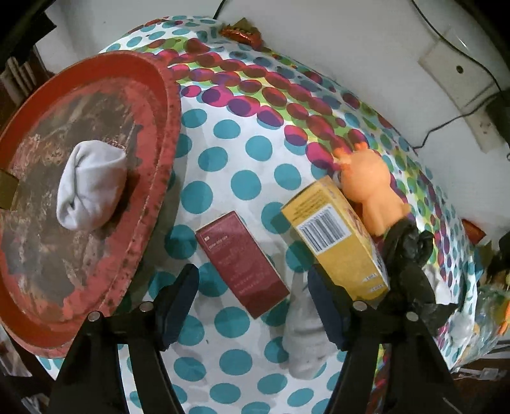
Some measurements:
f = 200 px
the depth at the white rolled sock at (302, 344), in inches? 4.1 in
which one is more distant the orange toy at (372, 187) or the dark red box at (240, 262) the orange toy
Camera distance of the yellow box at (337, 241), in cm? 10.2 cm
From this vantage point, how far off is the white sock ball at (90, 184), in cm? 8.7 cm
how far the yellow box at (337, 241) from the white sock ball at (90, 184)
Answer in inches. 5.9 in
